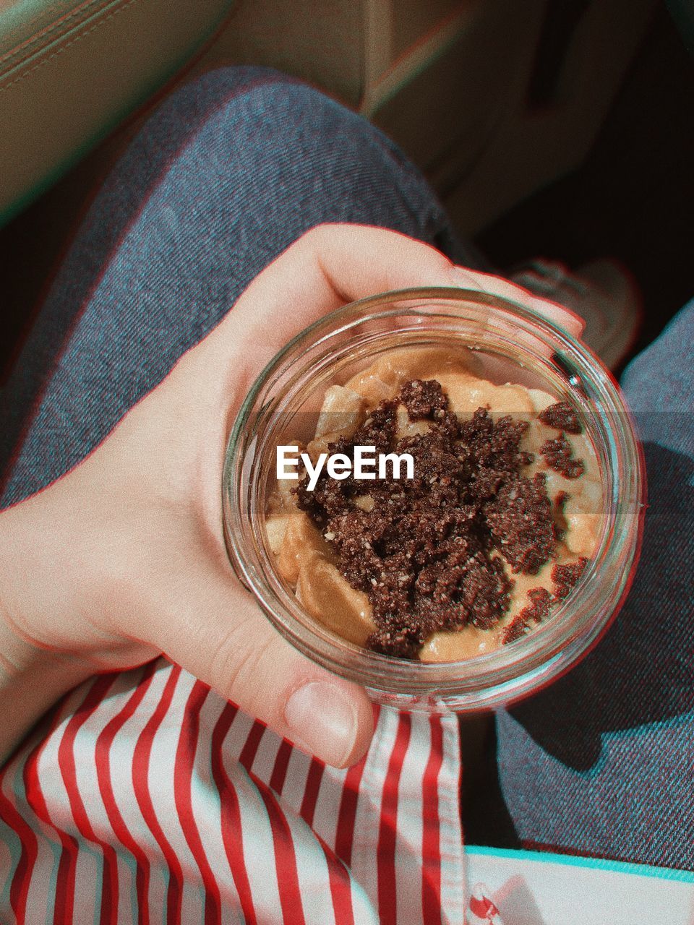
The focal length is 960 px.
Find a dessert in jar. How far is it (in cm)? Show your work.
Pixel: (442, 516)
Edges: (278, 571), (592, 446)
Span in the image = √((592 - 278)² + (571 - 446)²) = 338 px
Actual span ≈ 7.1 cm
Distance from the camera = focal length · actual span / span in the image = 960 · 7.1 / 338 = 20.2 cm
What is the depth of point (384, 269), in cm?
24.2
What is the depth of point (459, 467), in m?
0.201
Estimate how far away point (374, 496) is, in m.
0.204
